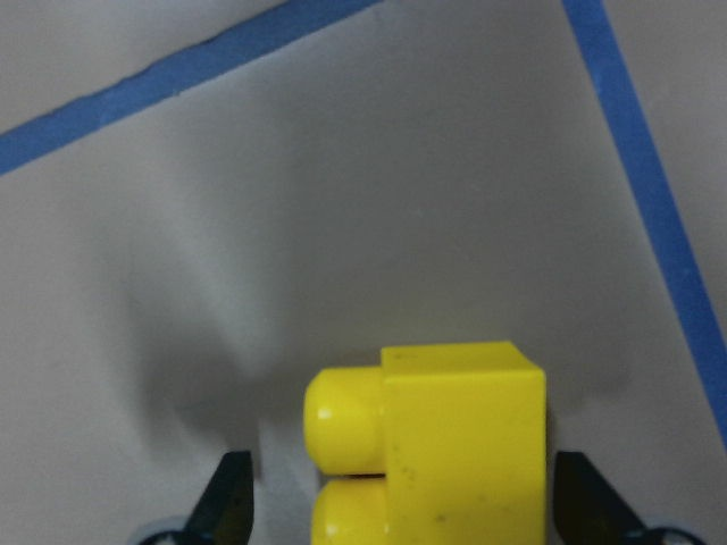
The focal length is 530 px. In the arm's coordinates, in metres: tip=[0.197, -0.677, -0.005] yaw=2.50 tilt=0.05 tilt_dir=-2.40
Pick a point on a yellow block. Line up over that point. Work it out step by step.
Yellow block: pixel (445, 419)
Where the gripper would land: (407, 463)
Error right in the image: about 0.006 m
Error up in the image: about 0.025 m
Image right, in the arm's axes = (cos(yaw), sin(yaw)) = (cos(2.50), sin(2.50)) = (-0.801, 0.598)
Image up, in the arm's axes = (-sin(yaw), cos(yaw)) = (-0.598, -0.801)
Move = error right * image right + error up * image up = 0.006 * (-0.801, 0.598) + 0.025 * (-0.598, -0.801) = (-0.020, -0.016) m
New position = tip + move = (0.197, -0.677) + (-0.020, -0.016) = (0.177, -0.693) m
Distance to move = sqrt((-0.020)^2 + (-0.016)^2) = 0.026 m
Lined up before the move (within 0.02 m)? 0.026 >= 0.02, so no
